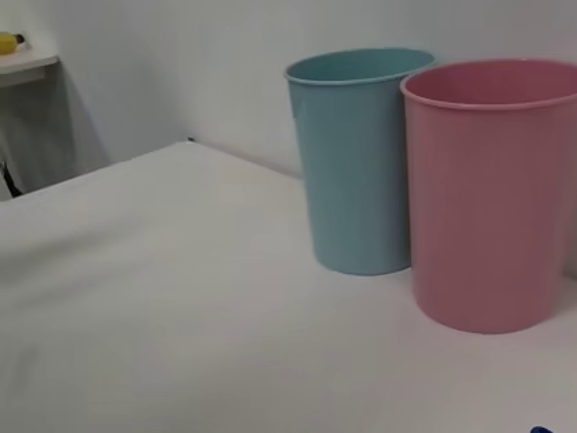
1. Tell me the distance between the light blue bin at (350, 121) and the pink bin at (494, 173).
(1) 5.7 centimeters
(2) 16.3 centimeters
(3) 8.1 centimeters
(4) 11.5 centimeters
(2)
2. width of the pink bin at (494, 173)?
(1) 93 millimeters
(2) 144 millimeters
(2)
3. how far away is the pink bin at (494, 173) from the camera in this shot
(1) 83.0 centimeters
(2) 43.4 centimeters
(2)
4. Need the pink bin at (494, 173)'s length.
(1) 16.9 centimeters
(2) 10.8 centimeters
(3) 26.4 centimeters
(3)
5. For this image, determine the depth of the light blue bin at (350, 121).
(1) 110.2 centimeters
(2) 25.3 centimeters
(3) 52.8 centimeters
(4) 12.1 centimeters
(3)
